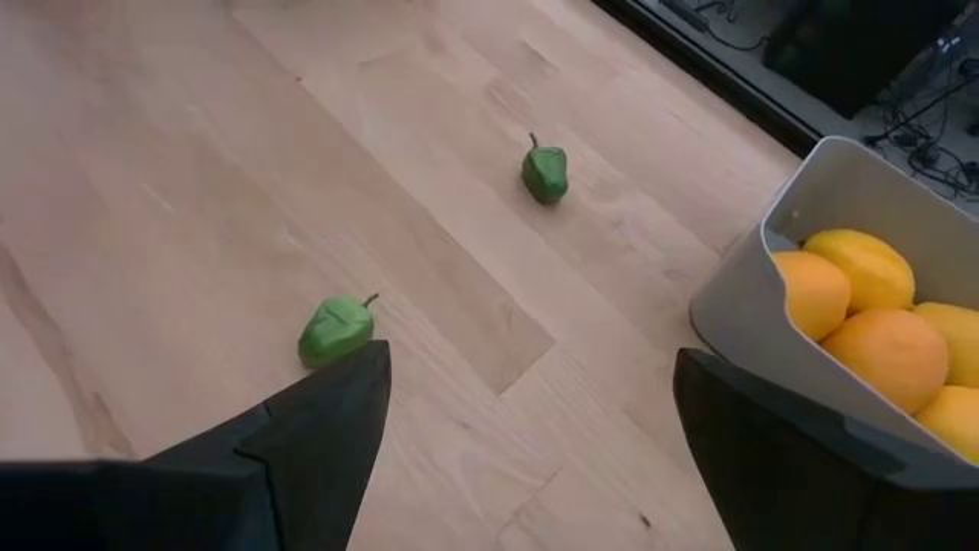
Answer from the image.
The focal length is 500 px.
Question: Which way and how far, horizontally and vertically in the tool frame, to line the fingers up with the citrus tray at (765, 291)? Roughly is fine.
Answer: 13 centimeters right and 4 centimeters down

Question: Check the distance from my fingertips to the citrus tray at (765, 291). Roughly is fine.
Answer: 19 centimeters

